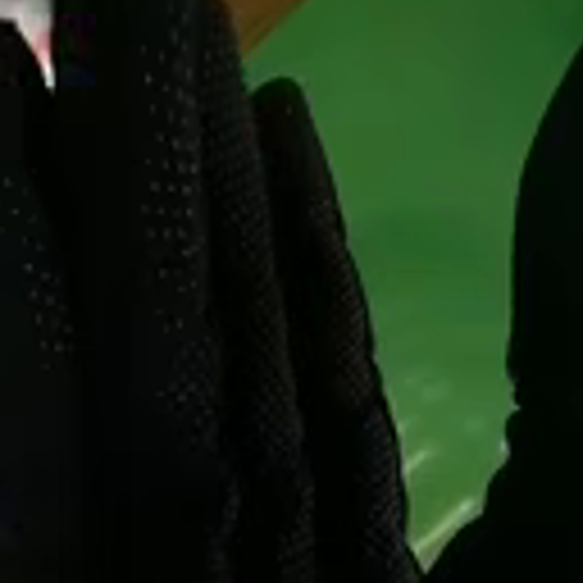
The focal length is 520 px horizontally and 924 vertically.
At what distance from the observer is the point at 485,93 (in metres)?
0.430

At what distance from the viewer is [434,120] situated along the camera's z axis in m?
0.427

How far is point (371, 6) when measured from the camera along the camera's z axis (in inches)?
16.17

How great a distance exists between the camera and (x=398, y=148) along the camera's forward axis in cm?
42.5

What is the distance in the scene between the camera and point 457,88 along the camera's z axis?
0.426 metres

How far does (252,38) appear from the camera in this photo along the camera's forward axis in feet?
1.261

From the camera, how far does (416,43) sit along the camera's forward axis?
1.371ft

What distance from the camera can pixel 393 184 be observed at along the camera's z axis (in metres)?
0.429

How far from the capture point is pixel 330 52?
41.1 centimetres
